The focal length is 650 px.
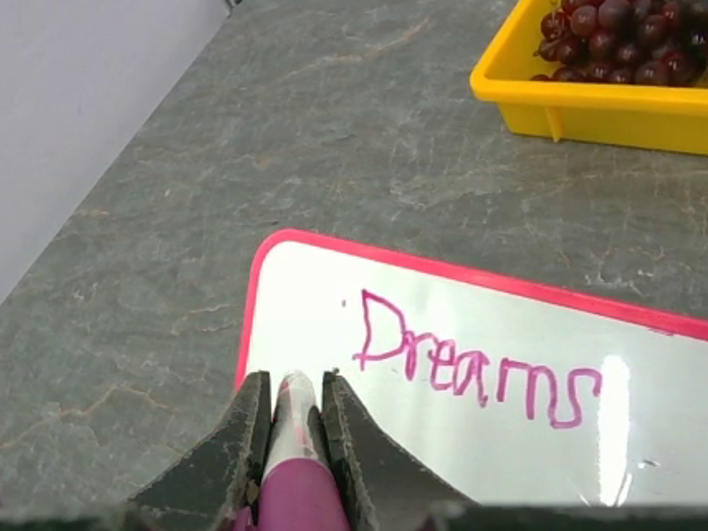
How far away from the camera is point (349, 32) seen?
0.733 meters

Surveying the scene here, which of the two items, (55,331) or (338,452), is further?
(55,331)

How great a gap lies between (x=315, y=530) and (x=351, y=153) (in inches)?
21.66

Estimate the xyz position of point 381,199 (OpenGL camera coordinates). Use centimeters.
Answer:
(2.2, 5.5, -55.6)

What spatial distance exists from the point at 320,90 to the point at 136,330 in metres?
0.312

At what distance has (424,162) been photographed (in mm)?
559

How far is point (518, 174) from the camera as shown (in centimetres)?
50.7

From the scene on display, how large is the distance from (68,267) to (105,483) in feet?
0.997

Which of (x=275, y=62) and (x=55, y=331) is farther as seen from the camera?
(x=275, y=62)

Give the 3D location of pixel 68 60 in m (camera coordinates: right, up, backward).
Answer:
(-0.364, 0.262, -0.814)

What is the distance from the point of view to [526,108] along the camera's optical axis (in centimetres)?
48.9

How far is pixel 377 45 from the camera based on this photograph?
2.270ft

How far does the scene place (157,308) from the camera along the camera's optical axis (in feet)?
1.988

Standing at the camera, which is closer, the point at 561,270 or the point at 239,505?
the point at 239,505

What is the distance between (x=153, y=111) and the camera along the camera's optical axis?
900 millimetres

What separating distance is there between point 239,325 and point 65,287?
274 millimetres

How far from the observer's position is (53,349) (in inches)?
25.32

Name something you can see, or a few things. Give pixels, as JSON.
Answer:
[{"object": "magenta marker", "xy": [296, 525]}]
